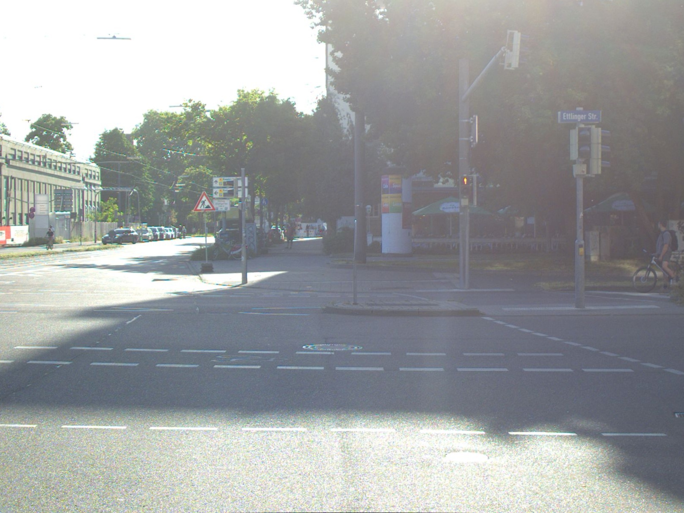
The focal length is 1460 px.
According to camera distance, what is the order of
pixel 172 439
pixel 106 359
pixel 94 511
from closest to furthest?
pixel 94 511
pixel 172 439
pixel 106 359

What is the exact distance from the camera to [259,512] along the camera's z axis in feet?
26.7

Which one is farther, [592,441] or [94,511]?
[592,441]

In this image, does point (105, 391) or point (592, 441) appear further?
point (105, 391)

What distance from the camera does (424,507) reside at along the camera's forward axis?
8508 millimetres

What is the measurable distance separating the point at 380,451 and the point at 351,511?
7.59ft

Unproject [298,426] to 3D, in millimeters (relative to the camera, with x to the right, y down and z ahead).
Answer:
(-353, 1358, 11814)

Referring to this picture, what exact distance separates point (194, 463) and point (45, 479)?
1.09 metres

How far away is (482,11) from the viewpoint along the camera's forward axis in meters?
49.4

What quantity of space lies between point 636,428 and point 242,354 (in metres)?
7.14

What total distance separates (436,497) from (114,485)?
196 cm

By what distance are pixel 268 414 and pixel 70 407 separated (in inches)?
68.1

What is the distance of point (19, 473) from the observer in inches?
369

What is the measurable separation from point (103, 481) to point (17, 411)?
11.7ft

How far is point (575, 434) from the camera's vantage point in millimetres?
11636

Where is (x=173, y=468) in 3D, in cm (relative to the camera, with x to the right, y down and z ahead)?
(-111, 139, 968)

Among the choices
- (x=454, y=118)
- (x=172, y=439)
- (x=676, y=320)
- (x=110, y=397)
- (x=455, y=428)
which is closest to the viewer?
(x=172, y=439)

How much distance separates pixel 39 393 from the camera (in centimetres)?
1366

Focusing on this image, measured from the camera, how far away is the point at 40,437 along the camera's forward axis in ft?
35.6

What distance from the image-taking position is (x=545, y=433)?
11608mm

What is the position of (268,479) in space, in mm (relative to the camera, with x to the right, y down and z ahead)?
(-464, 1394, 9227)

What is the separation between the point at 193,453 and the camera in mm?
10249

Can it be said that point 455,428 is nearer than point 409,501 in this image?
No
